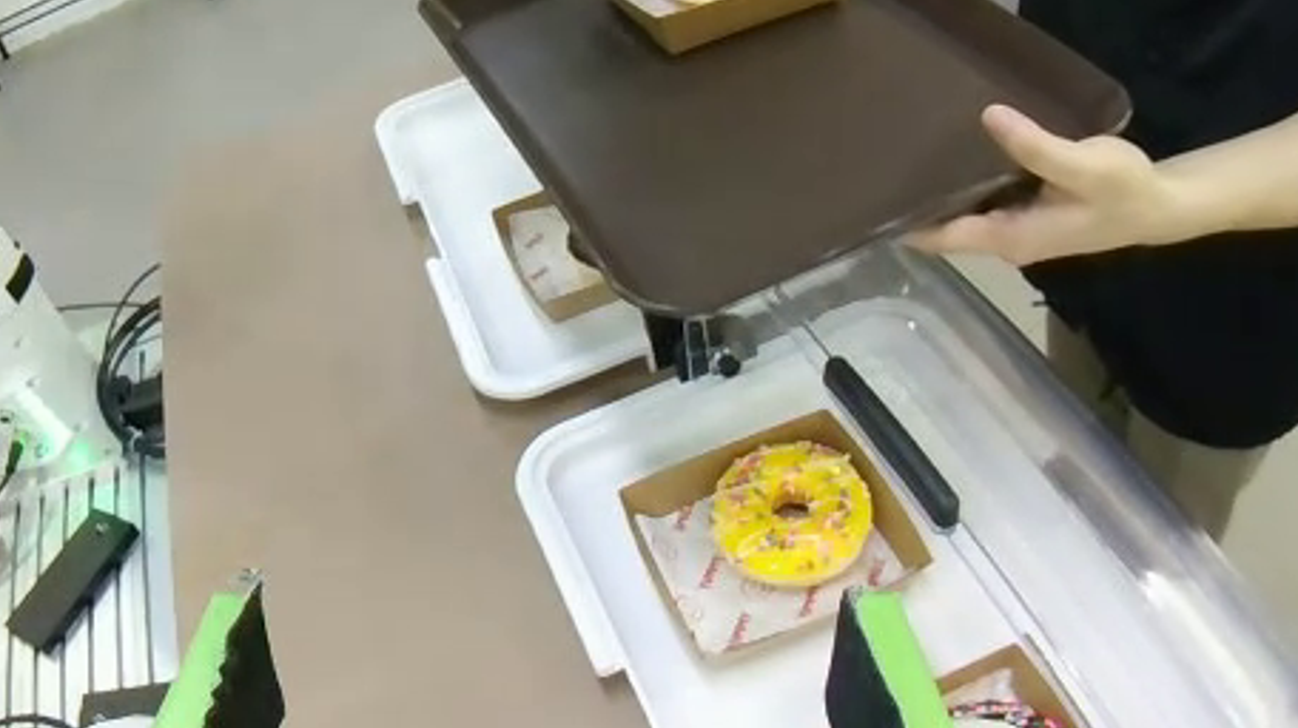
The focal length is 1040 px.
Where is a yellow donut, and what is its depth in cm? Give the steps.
Pixel: (792, 550)
Edges: (713, 514), (869, 514)
Size in pixels = 869 - 713 = 156 px
Real size ≈ 9.1 cm
Depth = focal length * real size / size in pixels = 1040 * 9.1 / 156 = 60.7 cm
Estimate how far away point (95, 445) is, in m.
1.001
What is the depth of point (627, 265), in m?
0.473
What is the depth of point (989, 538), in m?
0.551
